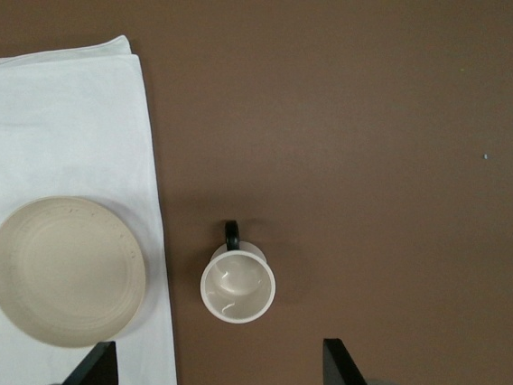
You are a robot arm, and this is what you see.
Do the jaws appear to the right of the plate located at 67,264?
Answer: Yes
In the picture, is the plate located at 67,264 further left or further right than the cup?
Answer: Left
